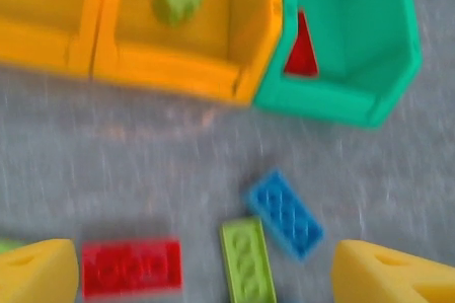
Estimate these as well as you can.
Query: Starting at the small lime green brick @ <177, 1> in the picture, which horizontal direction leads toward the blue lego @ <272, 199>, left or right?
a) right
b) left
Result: a
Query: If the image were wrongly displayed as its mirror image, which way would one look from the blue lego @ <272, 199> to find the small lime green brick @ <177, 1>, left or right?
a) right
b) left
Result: a
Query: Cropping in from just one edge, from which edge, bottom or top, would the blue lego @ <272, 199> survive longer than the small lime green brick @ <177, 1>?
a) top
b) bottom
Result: a
